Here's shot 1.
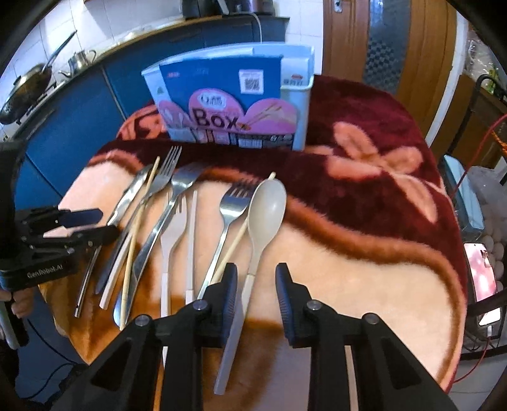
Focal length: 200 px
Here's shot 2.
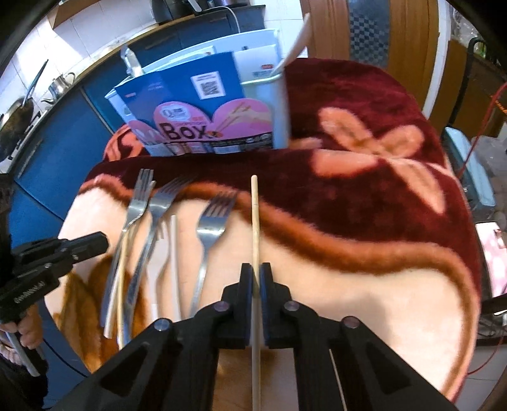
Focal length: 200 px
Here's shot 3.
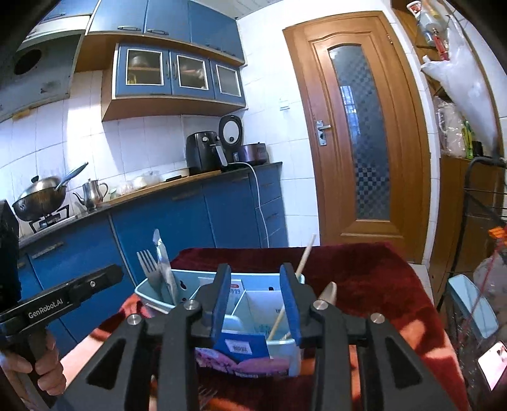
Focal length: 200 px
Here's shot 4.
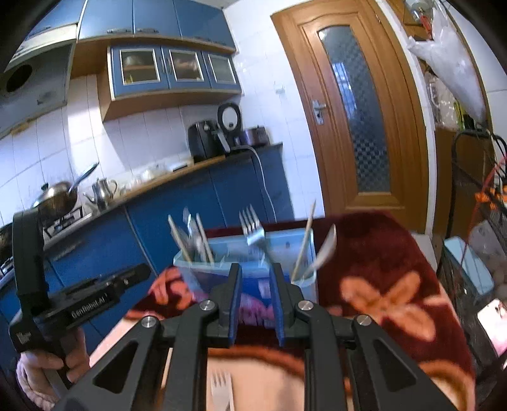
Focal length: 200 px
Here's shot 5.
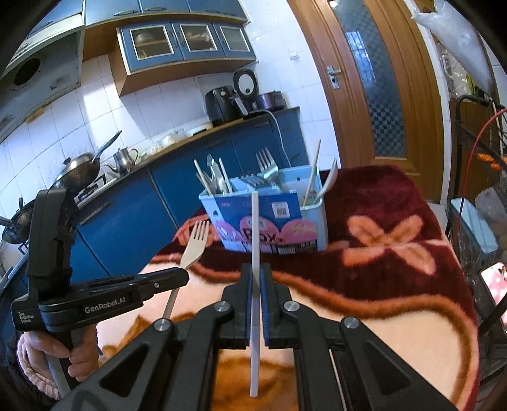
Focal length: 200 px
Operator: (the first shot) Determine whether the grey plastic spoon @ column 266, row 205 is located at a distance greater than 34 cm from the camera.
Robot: No
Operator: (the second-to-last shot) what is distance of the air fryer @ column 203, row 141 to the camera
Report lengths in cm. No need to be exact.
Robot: Approximately 114 cm
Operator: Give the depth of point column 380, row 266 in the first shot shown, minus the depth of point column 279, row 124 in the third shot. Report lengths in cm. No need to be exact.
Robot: -124 cm
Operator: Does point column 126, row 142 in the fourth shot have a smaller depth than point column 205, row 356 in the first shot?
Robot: No
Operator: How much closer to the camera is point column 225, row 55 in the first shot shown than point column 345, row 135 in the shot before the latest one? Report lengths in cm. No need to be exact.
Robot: 103 cm
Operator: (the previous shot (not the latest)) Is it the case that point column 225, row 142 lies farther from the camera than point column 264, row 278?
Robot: Yes
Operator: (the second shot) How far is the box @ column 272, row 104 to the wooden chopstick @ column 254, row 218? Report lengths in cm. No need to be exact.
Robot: Approximately 10 cm
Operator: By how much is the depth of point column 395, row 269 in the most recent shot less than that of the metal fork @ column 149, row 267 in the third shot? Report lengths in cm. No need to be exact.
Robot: 3 cm
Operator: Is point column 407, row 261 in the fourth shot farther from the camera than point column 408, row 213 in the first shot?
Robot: Yes
